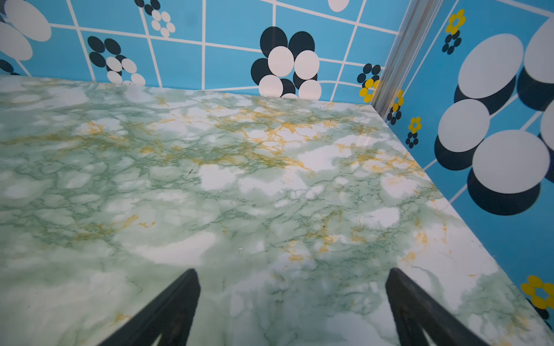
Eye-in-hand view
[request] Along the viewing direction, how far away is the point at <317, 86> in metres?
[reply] Around 0.440 meters.
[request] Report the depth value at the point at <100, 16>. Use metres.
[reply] Around 0.323 meters.
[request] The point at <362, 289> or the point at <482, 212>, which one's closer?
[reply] The point at <362, 289>.
